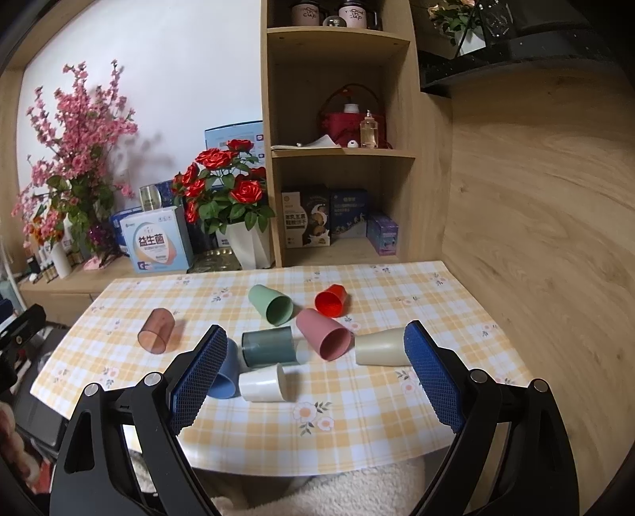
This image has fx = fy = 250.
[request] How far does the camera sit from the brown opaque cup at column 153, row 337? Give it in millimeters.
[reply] 414
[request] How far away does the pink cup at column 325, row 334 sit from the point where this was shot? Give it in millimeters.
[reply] 409
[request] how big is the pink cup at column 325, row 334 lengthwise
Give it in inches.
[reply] 4.7
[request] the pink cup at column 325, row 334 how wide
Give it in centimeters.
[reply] 6.1
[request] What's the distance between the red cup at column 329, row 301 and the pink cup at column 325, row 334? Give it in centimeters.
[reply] 16.2
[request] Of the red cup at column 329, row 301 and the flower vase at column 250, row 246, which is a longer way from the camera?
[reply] flower vase
